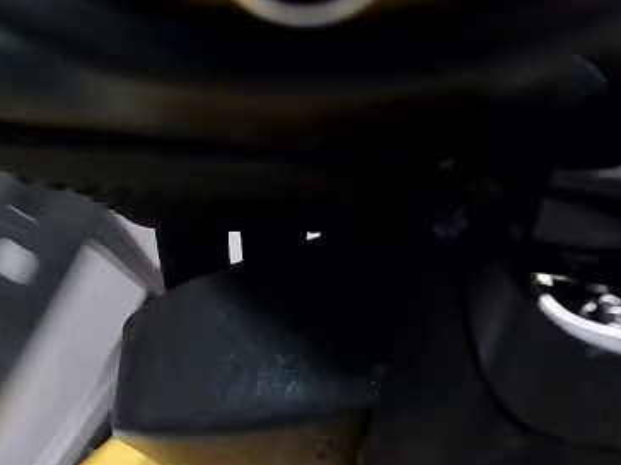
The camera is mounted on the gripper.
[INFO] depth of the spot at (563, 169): 2.2in.
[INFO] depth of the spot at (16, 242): 7.4in.
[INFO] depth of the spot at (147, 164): 2.5in.
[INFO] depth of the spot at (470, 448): 2.3in.
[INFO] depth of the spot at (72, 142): 2.4in.
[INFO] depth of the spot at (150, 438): 3.0in.
